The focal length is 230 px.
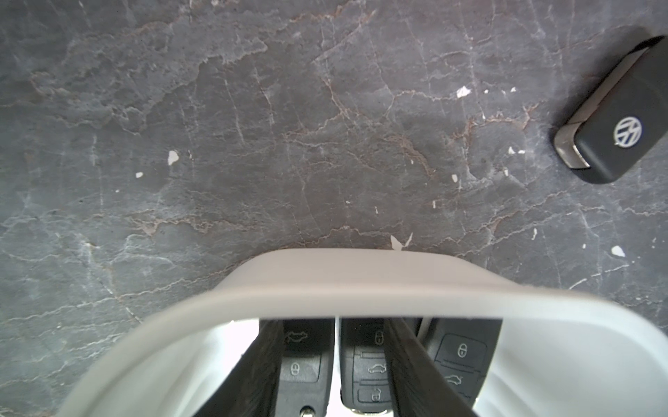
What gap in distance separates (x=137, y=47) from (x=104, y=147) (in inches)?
1.62

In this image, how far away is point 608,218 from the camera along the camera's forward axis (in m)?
0.12

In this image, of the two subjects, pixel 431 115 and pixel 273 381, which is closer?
pixel 273 381

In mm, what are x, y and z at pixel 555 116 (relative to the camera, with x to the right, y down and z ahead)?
(109, -38, 114)

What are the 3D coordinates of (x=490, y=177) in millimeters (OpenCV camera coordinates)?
(77, -10, 115)

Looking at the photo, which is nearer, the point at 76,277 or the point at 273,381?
the point at 273,381

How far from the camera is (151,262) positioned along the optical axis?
0.347 ft

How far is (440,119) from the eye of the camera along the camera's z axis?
0.358ft

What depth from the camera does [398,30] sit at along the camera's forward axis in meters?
0.10

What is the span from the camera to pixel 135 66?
0.315 feet

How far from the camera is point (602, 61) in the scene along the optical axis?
0.11 m

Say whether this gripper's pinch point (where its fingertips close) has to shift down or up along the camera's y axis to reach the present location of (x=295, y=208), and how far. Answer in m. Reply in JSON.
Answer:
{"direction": "up", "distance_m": 0.047}

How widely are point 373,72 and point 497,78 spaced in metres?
0.06

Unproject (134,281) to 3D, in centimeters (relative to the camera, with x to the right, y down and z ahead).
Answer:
(-9.1, 3.5, 10.6)

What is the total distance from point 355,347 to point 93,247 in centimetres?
12.1

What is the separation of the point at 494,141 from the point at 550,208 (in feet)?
0.15

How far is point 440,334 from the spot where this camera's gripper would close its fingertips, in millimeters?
46

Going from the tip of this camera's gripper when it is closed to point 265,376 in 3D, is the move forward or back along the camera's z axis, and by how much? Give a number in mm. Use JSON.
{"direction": "back", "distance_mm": 22}

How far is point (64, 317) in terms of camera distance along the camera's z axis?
105 mm

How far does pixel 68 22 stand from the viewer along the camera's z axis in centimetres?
9.2

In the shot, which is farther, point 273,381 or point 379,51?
point 379,51

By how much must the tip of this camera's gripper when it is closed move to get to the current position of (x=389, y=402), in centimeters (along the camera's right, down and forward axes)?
(2.4, 3.3, 0.7)

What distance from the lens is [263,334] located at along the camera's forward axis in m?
0.08

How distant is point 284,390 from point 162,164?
0.10 m
